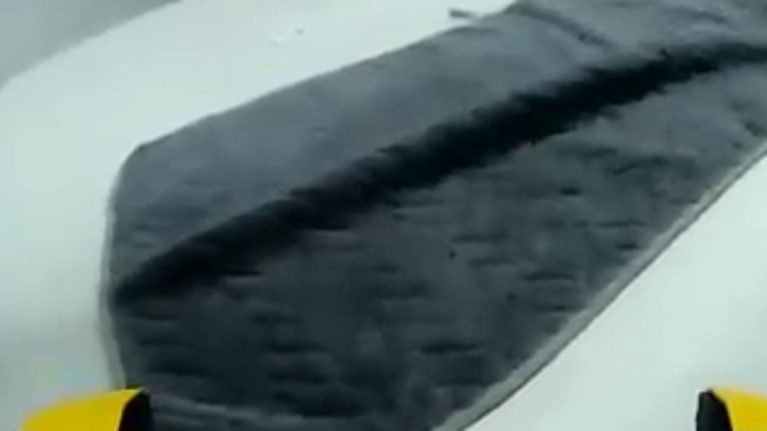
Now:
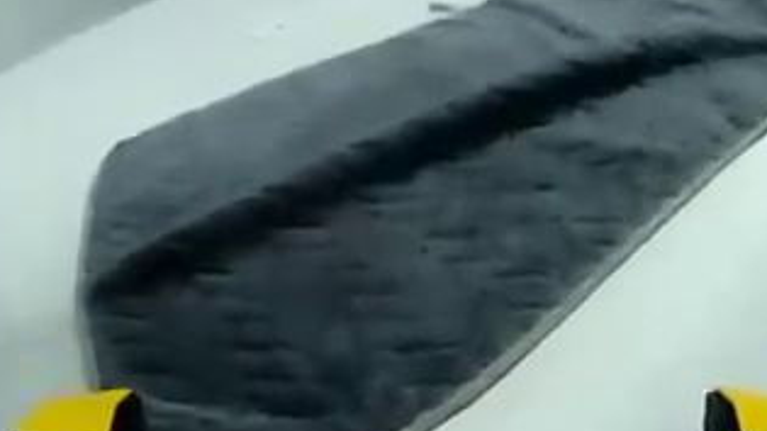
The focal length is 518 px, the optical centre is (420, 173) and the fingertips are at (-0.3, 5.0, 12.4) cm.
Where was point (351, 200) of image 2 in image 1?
[380, 204]
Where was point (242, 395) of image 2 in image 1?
[272, 396]
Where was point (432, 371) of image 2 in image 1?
[462, 372]
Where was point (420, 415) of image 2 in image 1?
[452, 414]
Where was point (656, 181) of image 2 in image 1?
[677, 187]
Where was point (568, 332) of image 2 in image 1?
[594, 335]
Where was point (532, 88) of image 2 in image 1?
[553, 96]
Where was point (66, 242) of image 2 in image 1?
[87, 244]
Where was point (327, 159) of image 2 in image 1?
[355, 163]
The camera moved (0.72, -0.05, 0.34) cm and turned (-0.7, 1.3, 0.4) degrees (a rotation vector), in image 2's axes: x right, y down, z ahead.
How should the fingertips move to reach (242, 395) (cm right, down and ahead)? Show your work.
Same point in image 1: (272, 396)
Lens distortion: too large to triangulate
Depth: about 16.7 cm
Right of the camera: about -6.5 cm
Down from the camera: about 8.0 cm
From the fingertips = (right, down, depth) - fingertips = (-6.5, 8.0, 16.7) - (-0.3, 5.0, 12.4) = (-6.2, 3.0, 4.3) cm
Is that point where the fingertips would close? no
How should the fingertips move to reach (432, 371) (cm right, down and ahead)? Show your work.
Same point in image 1: (462, 372)
Lens distortion: too large to triangulate
Depth: about 16.9 cm
Right of the camera: about 0.4 cm
Down from the camera: about 6.8 cm
From the fingertips = (right, down, depth) - fingertips = (0.4, 6.8, 16.9) - (-0.3, 5.0, 12.4) = (0.7, 1.8, 4.5) cm
Is that point where the fingertips would close? no
